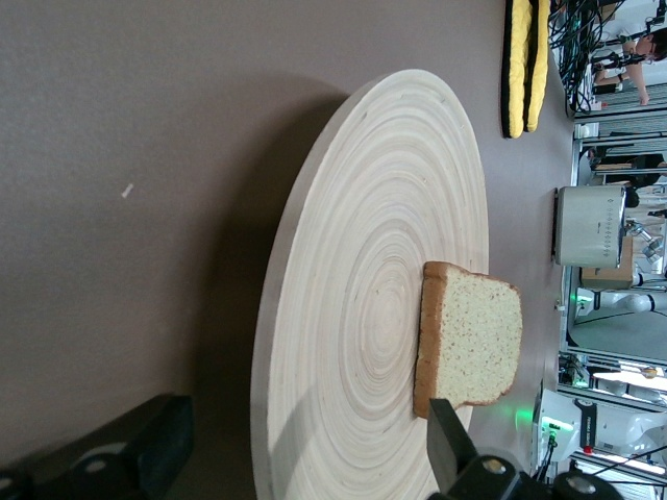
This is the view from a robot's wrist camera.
### depth from camera for the bread @ (471,339)
329 millimeters

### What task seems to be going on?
Handling a slice of bread

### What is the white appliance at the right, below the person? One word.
Toaster

### Between the point at (311,160) and the point at (556,160), what's the distance?
1283 millimeters

### Find the depth of the plate @ (354,281).
228 millimeters

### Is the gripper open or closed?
Open

